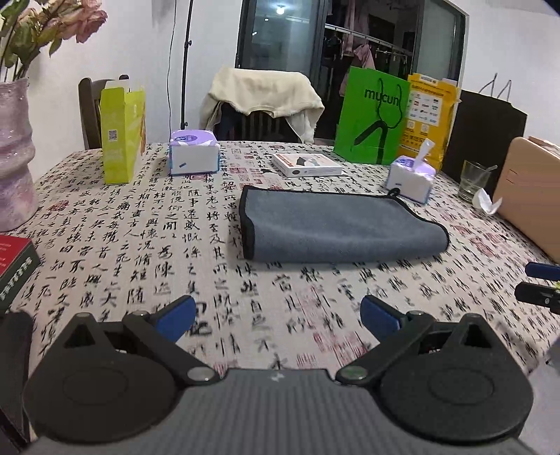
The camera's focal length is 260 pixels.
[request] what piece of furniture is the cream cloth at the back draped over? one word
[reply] Chair
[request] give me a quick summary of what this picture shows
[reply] A robot's black gripper faces a table with a leaf-patterned cloth, holding a folded grey cloth, tissue packs, boxes, bags and a vase of flowers.
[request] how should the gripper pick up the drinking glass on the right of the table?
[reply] Gently, by its sides
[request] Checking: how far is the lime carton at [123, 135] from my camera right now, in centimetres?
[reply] That's 37.8 cm.
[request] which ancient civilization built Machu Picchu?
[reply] The Inca
